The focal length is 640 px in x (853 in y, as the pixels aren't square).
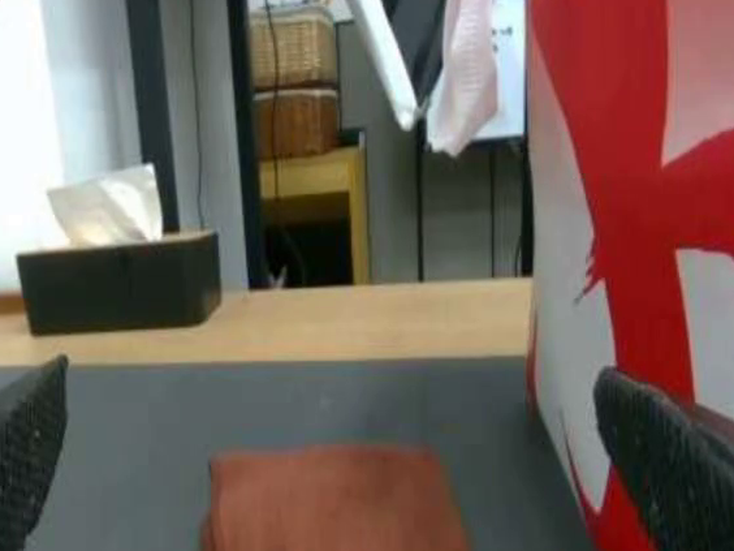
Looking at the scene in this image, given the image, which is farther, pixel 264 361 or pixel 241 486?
pixel 264 361

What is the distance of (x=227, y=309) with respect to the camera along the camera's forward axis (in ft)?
2.625

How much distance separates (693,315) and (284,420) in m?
0.322

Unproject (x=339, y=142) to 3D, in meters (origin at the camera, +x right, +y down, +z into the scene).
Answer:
(-0.123, -0.395, 2.610)

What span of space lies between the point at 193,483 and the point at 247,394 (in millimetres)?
138

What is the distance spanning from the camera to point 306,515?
28.4 cm

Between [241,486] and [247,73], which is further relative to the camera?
[247,73]

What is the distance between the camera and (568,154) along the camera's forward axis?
11.51 inches

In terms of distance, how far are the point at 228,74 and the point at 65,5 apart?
0.437 metres

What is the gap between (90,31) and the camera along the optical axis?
3.165 ft

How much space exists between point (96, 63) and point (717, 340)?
982 millimetres

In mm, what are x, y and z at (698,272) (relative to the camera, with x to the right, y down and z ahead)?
(96, 0, 204)

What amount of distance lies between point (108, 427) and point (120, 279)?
0.276 meters

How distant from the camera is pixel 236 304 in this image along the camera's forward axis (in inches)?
31.95

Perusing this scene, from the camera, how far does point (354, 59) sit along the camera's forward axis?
2.750m

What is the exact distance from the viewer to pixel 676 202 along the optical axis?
21.3 cm

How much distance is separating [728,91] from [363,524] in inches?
7.16

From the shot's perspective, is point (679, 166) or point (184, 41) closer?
point (679, 166)

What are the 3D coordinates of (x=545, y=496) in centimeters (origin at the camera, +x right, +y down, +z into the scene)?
(9.6, 9.2, 35.7)

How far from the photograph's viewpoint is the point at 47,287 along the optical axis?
72.7 cm

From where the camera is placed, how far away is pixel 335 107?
97.82 inches

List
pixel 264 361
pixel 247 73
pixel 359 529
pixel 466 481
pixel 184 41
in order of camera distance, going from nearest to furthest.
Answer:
pixel 359 529 → pixel 466 481 → pixel 264 361 → pixel 184 41 → pixel 247 73

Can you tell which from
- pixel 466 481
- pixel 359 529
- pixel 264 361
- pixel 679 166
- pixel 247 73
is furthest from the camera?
pixel 247 73
